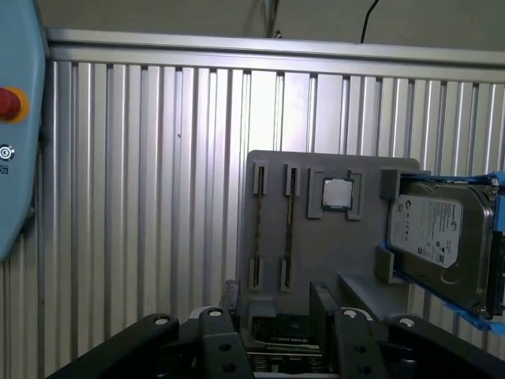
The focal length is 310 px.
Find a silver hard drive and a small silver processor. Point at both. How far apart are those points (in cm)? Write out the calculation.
Silver hard drive: at (438, 233), depth ≈ 27.8 cm
Small silver processor: at (338, 193), depth ≈ 35.6 cm
Difference across the image ≈ 7.8 cm
Depth difference = 35.6 − 27.8 = 7.8 cm
Distance = √(difference across the image² + depth difference²) = √(7.8² + 7.8²) = 11.0 cm
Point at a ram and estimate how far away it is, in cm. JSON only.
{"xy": [289, 224], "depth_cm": 36.4}
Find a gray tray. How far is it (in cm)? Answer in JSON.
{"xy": [339, 260], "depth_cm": 37.3}
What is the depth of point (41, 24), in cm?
32.9
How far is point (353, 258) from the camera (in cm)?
37.3
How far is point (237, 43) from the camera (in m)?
0.36
